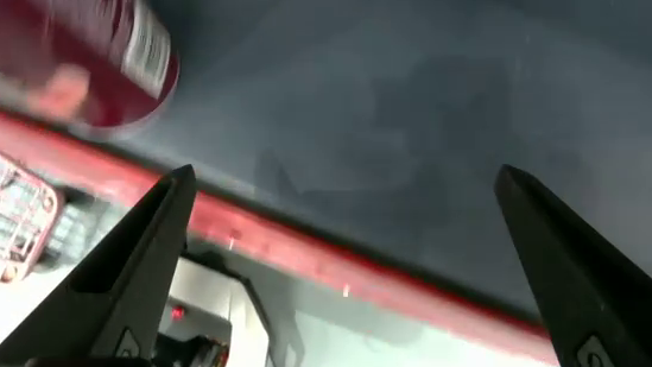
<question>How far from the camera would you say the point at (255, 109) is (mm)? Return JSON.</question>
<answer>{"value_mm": 187}</answer>
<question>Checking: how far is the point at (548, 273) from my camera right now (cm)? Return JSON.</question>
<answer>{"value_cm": 9.8}</answer>
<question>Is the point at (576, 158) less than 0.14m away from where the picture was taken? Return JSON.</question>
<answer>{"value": false}</answer>
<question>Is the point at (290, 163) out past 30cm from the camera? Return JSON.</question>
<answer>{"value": false}</answer>
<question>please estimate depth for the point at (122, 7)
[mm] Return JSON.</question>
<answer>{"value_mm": 139}</answer>
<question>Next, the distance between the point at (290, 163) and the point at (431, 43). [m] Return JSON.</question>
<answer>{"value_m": 0.092}</answer>
